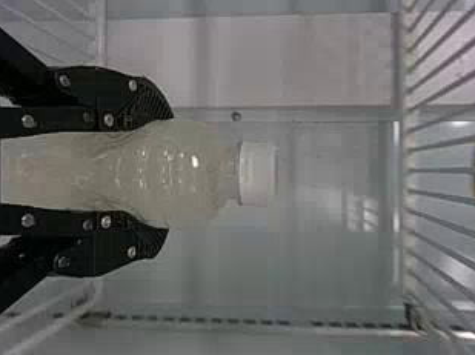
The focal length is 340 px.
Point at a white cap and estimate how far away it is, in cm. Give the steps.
Position in the image: (255, 152)
Edge pixels: (257, 143), (257, 205)
Span in pixels = 205 - 143 = 62 px
True span ≈ 2.8 cm
Depth = focal length × true span / span in pixels = 340 × 2.8 / 62 = 15.4 cm
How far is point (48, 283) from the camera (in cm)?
30.0
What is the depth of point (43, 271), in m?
0.12
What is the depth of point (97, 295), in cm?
30.4
